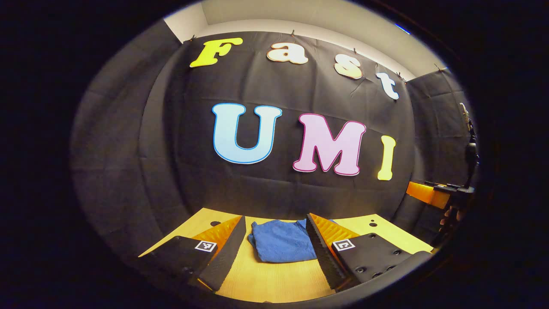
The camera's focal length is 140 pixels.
<question>How far into the scene is the spot at 257,120, counting from the camera in cm?</question>
<answer>About 58.8 cm</answer>
<question>The spot at 326,130 and the spot at 316,71: distance in cm?</question>
<answer>About 35.3 cm</answer>
<question>How far is the spot at 353,103 from me, looking through this camera in cm?</question>
<answer>About 54.8 cm</answer>
<question>dist the spot at 274,230 to the spot at 197,100 in cm?</question>
<answer>About 80.8 cm</answer>
<question>How far is the spot at 316,71 from where the picture was taken in cm?</question>
<answer>About 53.9 cm</answer>
<question>Find the distance between the spot at 197,100 and the camera. Give it in cm.</question>
<answer>About 57.1 cm</answer>
